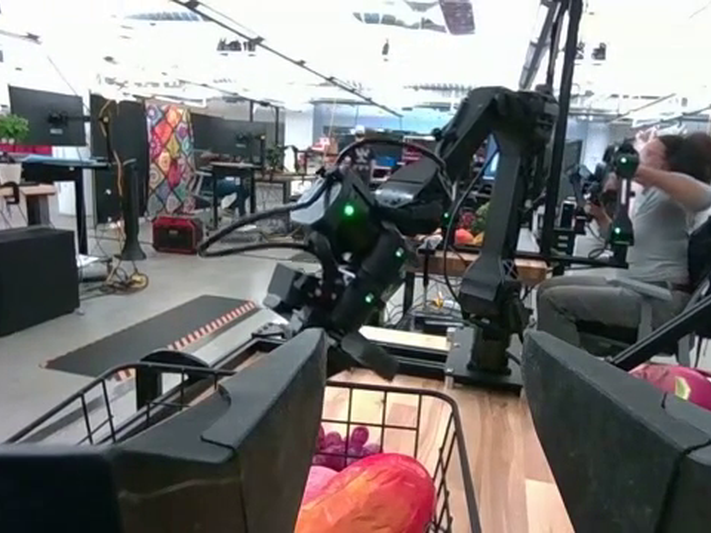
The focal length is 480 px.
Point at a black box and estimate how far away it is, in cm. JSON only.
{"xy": [17, 264], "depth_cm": 279.9}
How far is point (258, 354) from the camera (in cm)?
74.0
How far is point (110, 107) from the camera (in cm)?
390.6
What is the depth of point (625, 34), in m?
4.648
